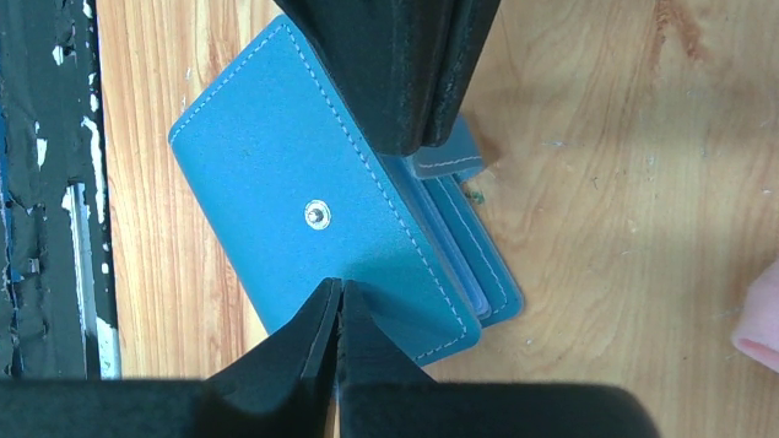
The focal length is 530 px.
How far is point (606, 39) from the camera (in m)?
0.137
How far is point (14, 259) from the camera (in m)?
0.253
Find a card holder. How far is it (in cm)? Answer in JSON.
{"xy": [319, 214], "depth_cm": 15.1}
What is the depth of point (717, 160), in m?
0.131
